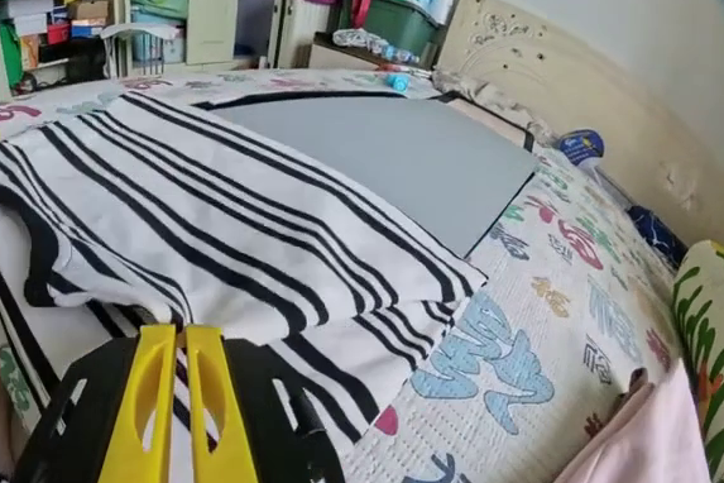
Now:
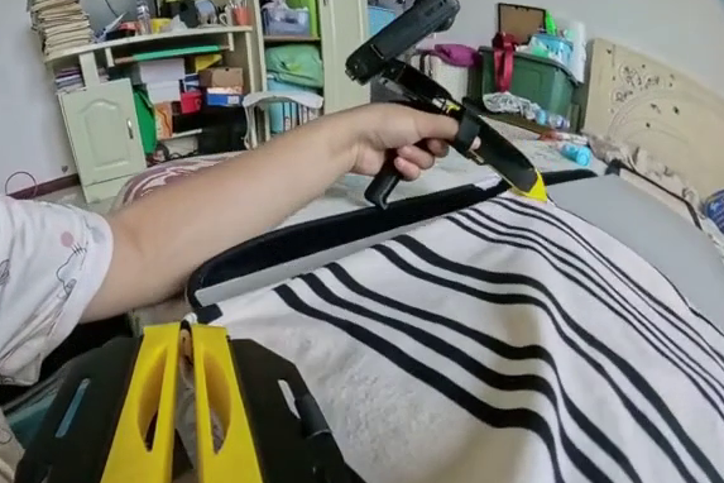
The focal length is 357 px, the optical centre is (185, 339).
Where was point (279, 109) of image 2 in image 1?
[141, 40]
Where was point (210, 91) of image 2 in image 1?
[75, 23]
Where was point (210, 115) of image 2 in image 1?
[75, 46]
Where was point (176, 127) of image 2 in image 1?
[42, 57]
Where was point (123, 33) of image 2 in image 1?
out of view
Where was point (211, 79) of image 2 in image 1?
[76, 12]
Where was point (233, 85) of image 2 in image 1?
[97, 17]
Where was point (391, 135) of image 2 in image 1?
moved
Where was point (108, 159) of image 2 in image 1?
out of view
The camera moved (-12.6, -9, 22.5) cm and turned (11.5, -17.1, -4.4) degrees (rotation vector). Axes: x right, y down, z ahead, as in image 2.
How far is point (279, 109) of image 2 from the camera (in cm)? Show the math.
In image 1: (141, 40)
Lens distortion: too large to triangulate
Depth by eye ~ 192.5 cm
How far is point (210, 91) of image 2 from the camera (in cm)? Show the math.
In image 1: (75, 23)
Lens distortion: too large to triangulate
Depth by eye ~ 176.0 cm
